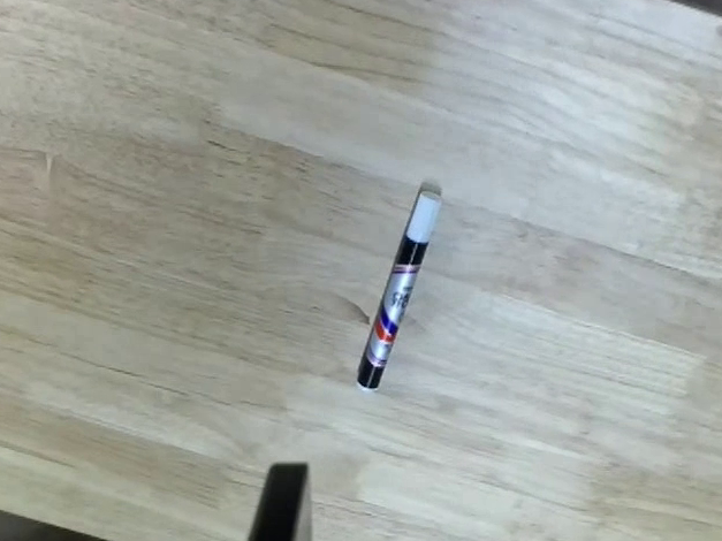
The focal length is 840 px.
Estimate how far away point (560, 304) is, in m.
0.550
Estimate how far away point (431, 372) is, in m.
0.590
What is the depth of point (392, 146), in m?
0.507
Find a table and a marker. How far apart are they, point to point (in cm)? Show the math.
Table: at (22, 265), depth ≈ 58.1 cm
Marker: at (396, 298), depth ≈ 54.7 cm
Difference in the image plane ≈ 25.8 cm
Depth difference = 58.1 - 54.7 = 3.4 cm
Straight-line distance = √(difference in the image plane² + depth difference²) = √(25.8² + 3.4²) = 26.0 cm
